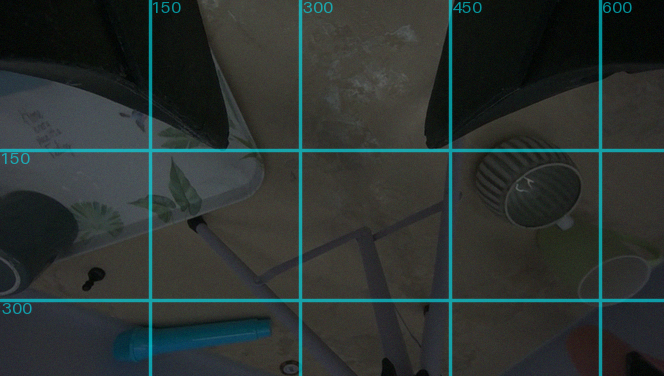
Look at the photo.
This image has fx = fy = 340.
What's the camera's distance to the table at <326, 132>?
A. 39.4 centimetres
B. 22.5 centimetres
A. 39.4 centimetres
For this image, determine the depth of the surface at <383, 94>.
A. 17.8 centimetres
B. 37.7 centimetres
B. 37.7 centimetres
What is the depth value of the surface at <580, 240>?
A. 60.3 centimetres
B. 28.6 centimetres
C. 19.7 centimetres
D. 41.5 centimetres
D. 41.5 centimetres
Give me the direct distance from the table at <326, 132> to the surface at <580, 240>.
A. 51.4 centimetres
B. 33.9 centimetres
B. 33.9 centimetres
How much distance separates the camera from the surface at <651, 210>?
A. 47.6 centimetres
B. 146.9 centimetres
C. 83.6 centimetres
A. 47.6 centimetres
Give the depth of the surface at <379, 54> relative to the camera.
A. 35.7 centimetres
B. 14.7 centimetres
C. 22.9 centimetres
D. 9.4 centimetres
A. 35.7 centimetres
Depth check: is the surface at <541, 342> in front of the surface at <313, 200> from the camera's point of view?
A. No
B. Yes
A. No
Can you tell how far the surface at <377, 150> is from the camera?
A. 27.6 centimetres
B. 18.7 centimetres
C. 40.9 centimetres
C. 40.9 centimetres
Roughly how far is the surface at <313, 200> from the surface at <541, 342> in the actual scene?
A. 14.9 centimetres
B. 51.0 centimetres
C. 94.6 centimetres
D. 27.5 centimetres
B. 51.0 centimetres
